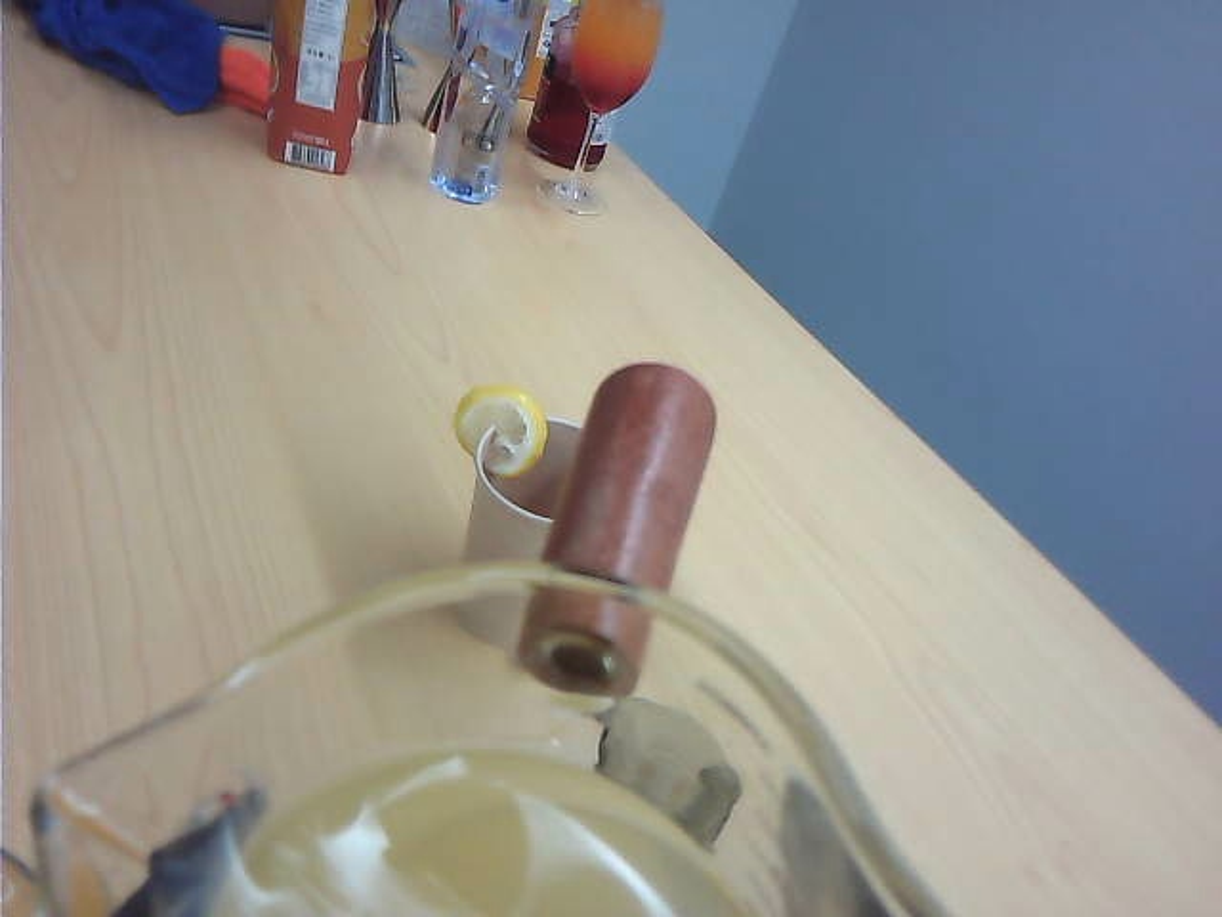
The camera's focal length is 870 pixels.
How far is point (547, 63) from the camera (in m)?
0.93
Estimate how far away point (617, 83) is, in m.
0.81
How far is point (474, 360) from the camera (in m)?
0.61
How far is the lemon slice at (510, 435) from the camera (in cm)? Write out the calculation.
Real size ≈ 4.5 cm
Endpoints: (467, 392), (536, 461)
Apparent size = √((536 − 467)² + (461 − 392)²) = 98 px
Distance from the camera = focal length × real size / apparent size = 870 × 4.5 / 98 = 39.9 cm
